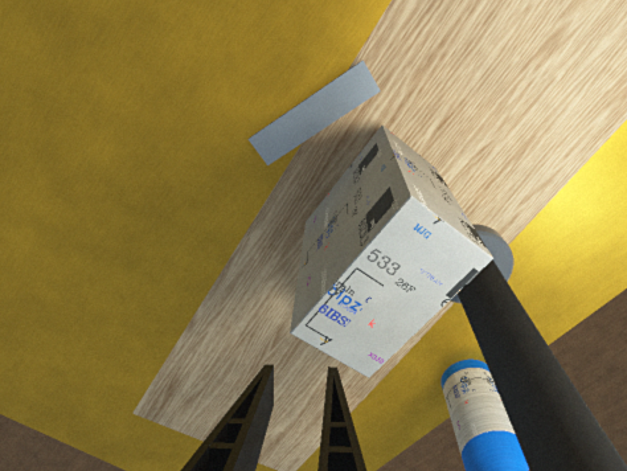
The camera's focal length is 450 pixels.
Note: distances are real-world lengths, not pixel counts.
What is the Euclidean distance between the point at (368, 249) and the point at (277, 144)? 197 mm.
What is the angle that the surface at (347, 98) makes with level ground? 0°.
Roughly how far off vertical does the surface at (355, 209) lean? 0°.
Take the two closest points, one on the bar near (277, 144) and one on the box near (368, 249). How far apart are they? 27 mm.
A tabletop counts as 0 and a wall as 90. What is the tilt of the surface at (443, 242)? 0°.
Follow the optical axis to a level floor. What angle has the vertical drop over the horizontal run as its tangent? 64°.
